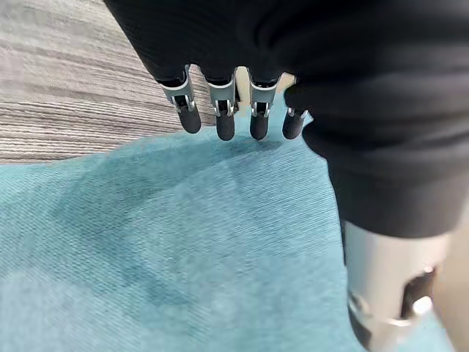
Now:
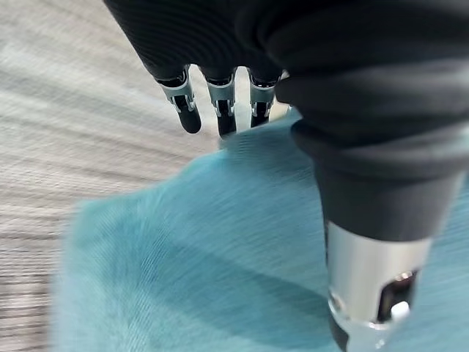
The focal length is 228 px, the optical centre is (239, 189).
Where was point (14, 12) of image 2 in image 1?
out of view
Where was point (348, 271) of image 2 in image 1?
on the gripper
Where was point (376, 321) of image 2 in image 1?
on the gripper
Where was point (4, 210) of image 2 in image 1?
out of view
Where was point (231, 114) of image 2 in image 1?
on the gripper
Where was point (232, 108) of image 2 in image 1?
on the gripper
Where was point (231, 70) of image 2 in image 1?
on the gripper
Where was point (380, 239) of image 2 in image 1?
on the gripper
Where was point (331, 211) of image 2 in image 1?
on the gripper
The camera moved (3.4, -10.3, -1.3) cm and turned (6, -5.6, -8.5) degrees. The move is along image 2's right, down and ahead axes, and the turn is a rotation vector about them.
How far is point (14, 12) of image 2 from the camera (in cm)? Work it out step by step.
Same point in image 1: out of view, so can't triangulate
Depth by eye ≈ 31.6 cm
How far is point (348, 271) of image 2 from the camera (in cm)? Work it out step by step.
Same point in image 1: it moves with the camera, so can't triangulate
Depth by eye ≈ 7.1 cm
